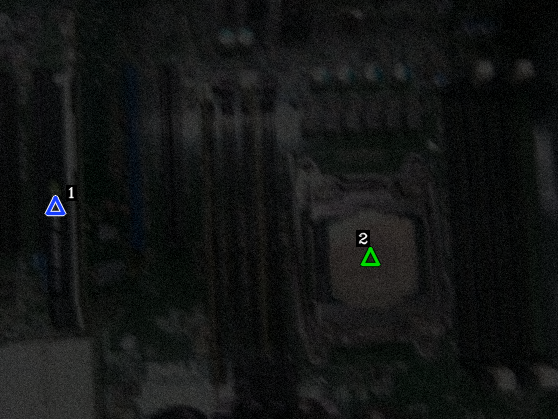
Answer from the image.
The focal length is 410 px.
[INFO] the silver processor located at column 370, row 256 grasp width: 4.3 centimeters
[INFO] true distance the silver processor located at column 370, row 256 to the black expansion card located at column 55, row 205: 14.1 centimeters
